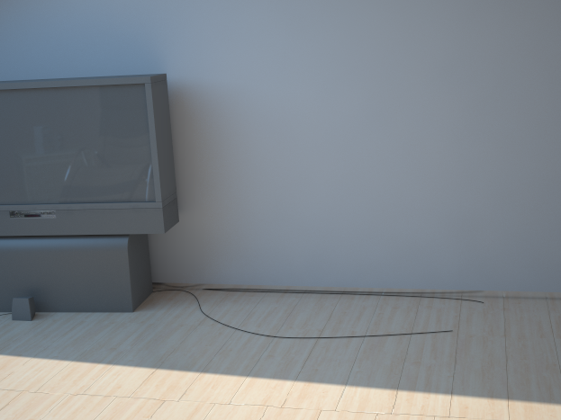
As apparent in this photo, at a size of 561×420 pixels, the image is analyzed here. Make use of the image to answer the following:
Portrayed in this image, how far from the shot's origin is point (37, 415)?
12.1 feet

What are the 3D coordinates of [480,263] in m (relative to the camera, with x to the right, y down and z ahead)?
(1.22, 0.33, 4.86)

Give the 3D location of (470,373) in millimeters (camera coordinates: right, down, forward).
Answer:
(919, 793, 3844)

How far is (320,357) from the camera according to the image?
4.14 metres

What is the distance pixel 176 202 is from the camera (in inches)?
203

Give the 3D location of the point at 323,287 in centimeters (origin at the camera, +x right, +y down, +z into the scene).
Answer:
(28, 50, 515)

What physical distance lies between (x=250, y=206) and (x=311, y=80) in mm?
901

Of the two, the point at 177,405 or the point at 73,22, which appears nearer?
the point at 177,405

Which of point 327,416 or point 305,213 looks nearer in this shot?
point 327,416

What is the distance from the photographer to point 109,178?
489cm

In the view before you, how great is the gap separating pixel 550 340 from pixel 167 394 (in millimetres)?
2003

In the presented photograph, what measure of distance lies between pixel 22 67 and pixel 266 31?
1.69 meters

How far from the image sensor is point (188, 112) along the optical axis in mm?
5113

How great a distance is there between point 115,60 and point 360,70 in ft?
5.22

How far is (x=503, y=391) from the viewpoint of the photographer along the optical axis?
364 cm

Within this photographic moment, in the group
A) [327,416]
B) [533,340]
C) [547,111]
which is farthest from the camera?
[547,111]

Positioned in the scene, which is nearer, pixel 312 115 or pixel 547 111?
pixel 547 111

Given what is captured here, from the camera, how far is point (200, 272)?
17.5ft

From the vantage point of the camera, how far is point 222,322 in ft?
15.5

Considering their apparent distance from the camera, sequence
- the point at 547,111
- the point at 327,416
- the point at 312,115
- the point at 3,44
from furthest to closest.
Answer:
the point at 3,44 > the point at 312,115 > the point at 547,111 > the point at 327,416

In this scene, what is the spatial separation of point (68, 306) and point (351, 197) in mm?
1909

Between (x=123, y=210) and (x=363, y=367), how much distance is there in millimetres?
1827

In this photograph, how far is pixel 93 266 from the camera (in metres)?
4.99
